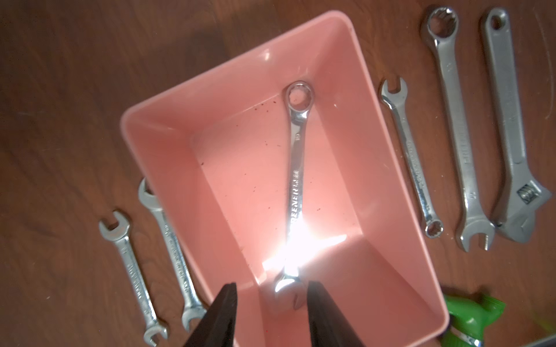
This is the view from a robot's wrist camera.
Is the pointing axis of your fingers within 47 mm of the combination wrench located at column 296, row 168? Yes.
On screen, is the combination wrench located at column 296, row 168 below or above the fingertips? Above.
